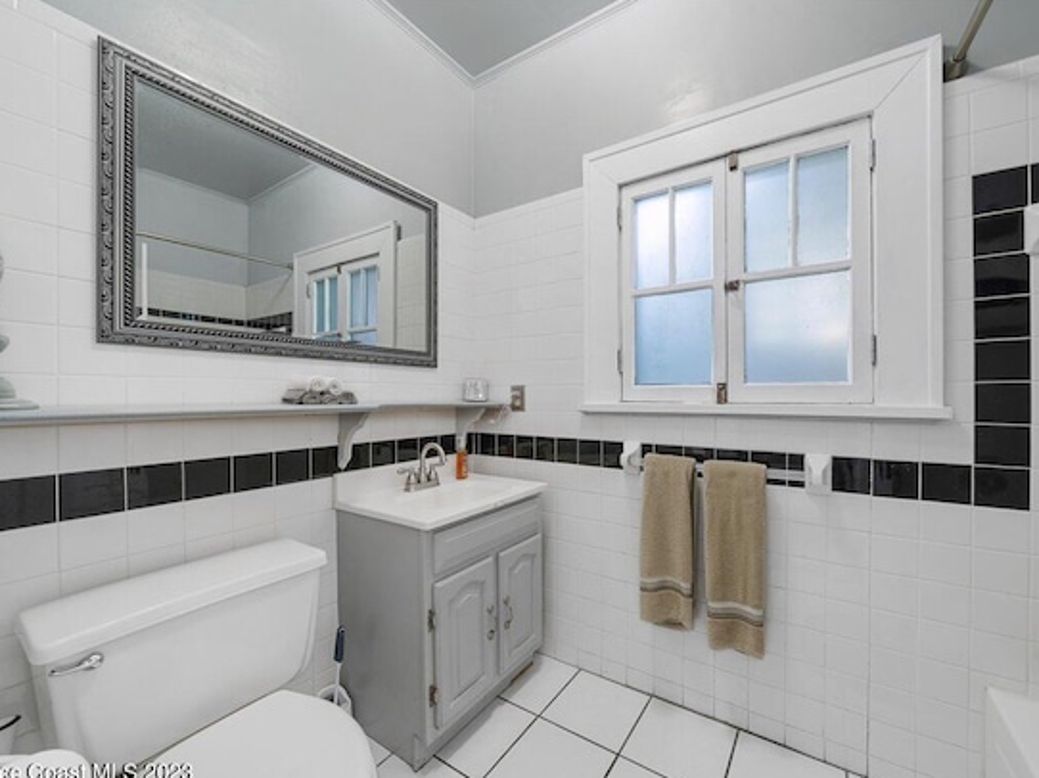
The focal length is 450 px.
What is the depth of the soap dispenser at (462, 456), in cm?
205.7
